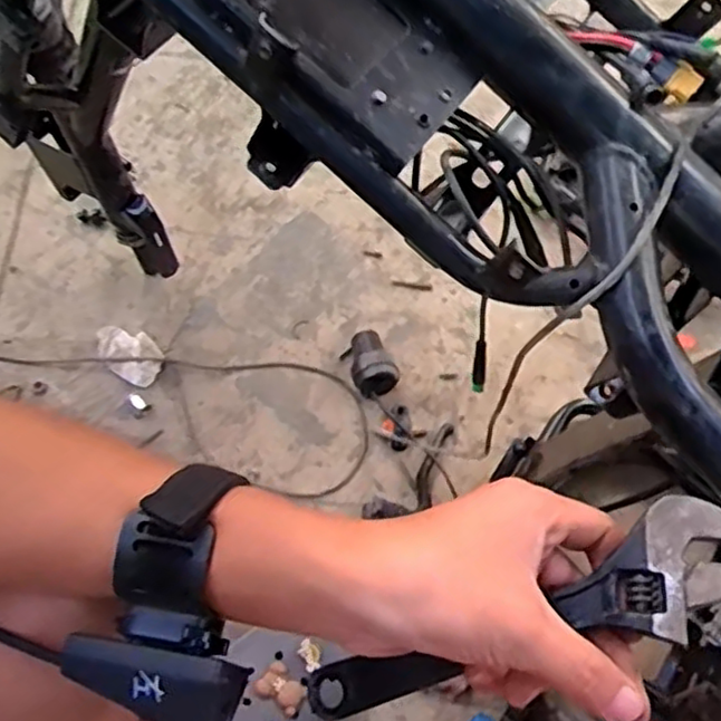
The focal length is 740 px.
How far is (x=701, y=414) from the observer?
1.089 ft

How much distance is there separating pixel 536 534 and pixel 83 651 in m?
0.186

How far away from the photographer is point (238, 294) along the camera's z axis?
890mm

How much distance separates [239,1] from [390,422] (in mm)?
555

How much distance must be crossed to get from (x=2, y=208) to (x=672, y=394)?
0.846 m

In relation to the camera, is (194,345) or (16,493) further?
(194,345)

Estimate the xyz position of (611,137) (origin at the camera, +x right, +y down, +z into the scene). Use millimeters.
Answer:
(121, -108, 357)

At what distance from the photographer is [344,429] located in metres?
0.822

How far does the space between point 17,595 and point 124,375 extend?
524 millimetres

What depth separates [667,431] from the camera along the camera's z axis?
342 millimetres

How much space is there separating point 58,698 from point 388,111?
0.312 meters

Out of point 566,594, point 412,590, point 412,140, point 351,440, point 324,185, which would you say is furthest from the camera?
point 324,185

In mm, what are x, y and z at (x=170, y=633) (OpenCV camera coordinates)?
(-75, 107, 289)

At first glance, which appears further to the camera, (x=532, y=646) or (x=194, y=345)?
(x=194, y=345)

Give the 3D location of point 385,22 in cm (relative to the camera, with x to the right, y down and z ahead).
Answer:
(1.2, -16.2, 35.4)

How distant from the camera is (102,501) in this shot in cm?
28.5

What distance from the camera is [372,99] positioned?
33.5 cm

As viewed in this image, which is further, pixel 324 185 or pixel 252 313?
pixel 324 185

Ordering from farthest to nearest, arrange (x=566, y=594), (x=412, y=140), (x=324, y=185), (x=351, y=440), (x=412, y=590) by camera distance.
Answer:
(x=324, y=185), (x=351, y=440), (x=412, y=140), (x=566, y=594), (x=412, y=590)

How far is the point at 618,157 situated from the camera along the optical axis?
357mm

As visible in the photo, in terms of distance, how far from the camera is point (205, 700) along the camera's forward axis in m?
0.282

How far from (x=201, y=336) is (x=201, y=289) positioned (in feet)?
0.208

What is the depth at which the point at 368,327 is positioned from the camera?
881 millimetres
